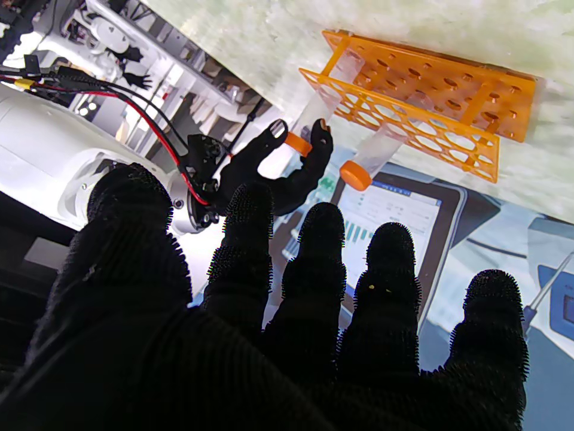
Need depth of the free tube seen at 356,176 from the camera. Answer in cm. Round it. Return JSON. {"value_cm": 32}
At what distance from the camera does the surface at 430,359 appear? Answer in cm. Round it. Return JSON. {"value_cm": 61}
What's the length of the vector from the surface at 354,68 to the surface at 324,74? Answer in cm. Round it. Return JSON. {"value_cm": 6}
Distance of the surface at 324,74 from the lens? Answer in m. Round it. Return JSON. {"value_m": 0.33}
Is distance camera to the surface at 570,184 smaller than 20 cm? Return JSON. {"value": false}
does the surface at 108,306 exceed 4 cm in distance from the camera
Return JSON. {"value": true}
